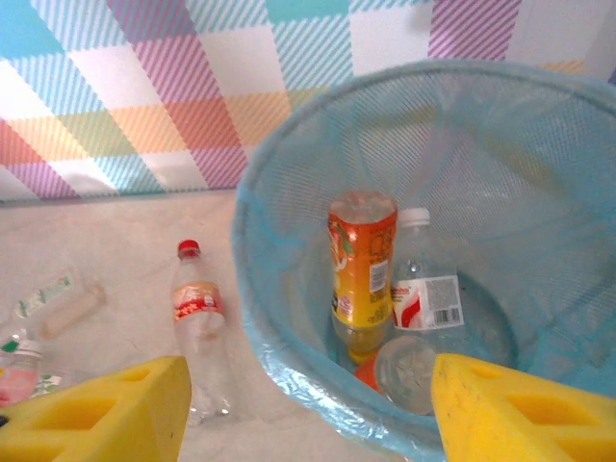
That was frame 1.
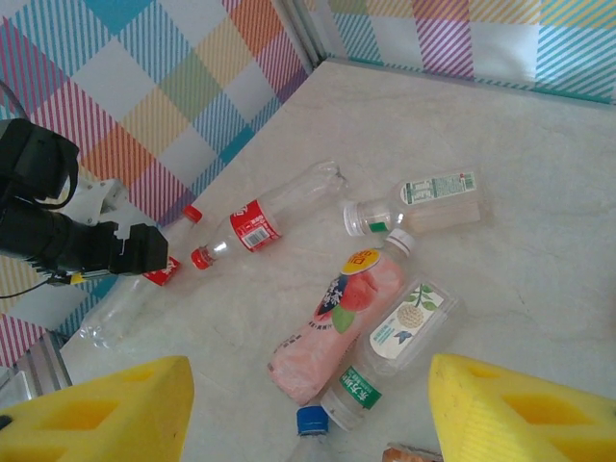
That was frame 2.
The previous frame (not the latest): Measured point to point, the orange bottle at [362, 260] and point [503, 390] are 24.5 cm apart.
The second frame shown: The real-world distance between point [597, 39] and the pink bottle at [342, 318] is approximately 41.2 cm.
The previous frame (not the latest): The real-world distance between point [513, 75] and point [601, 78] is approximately 27.6 cm.
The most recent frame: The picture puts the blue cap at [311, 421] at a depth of 35.5 cm.
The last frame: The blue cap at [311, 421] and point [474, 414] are 32.0 cm apart.
